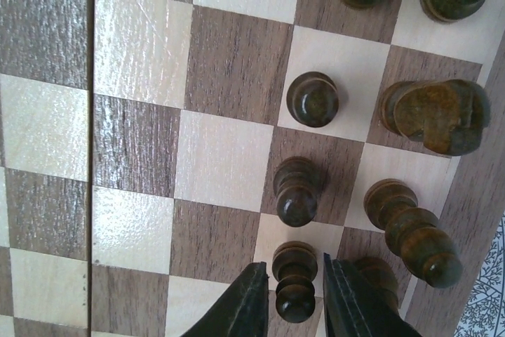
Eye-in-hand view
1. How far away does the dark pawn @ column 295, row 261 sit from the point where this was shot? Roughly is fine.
~10 cm
